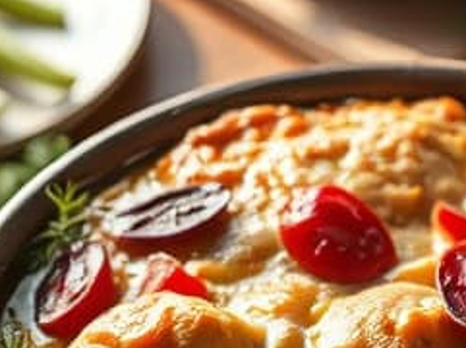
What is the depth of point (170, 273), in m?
1.79
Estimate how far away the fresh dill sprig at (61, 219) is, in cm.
182.7
